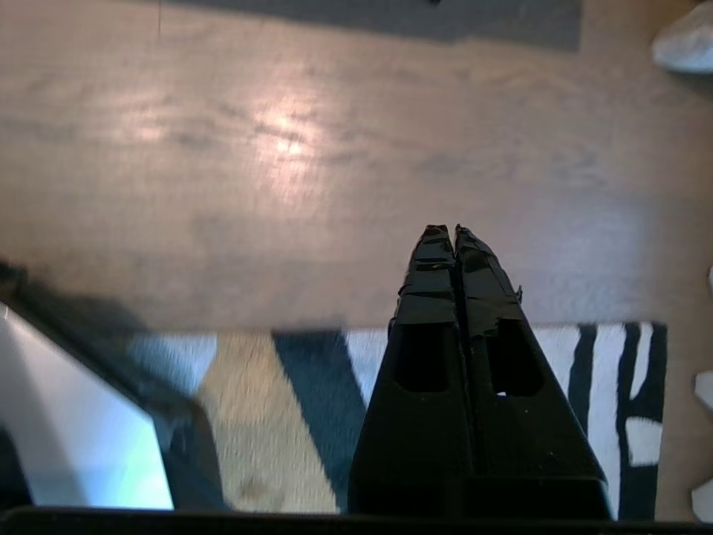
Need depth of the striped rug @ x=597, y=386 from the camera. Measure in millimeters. 704 mm
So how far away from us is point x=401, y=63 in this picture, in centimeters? 62.6 cm
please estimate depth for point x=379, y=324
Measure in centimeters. 64.6 cm
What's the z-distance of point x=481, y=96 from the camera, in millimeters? 642 mm
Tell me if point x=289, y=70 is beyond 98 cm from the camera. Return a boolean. False
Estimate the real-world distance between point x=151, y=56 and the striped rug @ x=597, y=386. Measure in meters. 0.759 m
